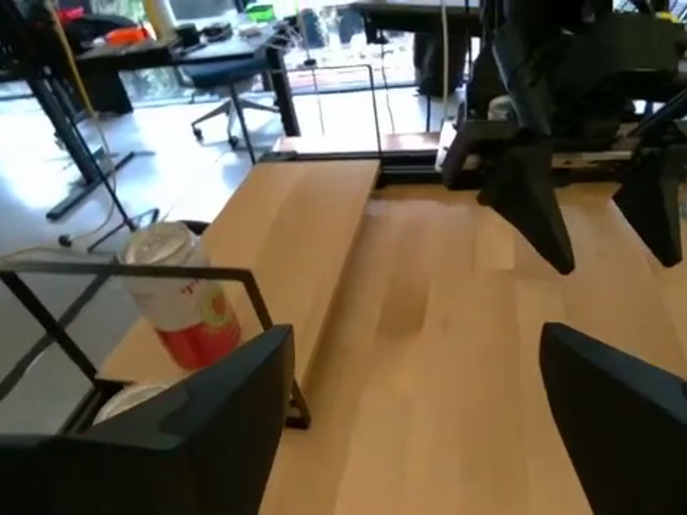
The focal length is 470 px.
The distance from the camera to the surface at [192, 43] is 196.5 cm.
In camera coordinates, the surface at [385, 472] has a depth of 35.8 cm.
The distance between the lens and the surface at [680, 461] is 6.0 cm.
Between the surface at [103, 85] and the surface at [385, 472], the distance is 383.6 cm.
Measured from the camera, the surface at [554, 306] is 45.8 cm away.
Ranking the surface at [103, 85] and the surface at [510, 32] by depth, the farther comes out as the surface at [103, 85].
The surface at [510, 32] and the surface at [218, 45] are 183.7 cm apart.
